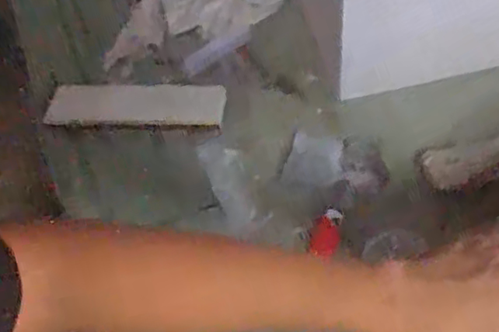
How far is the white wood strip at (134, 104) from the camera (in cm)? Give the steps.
Edges: (48, 105), (225, 104)
Physical span ~ 24.9 cm
Span in the image = sqrt((225 - 48)**2 + (105 - 104)**2) = 177 px
Focal length ~ 580 px
Depth = focal length * physical span / span in the image = 580 * 24.9 / 177 = 81.6 cm
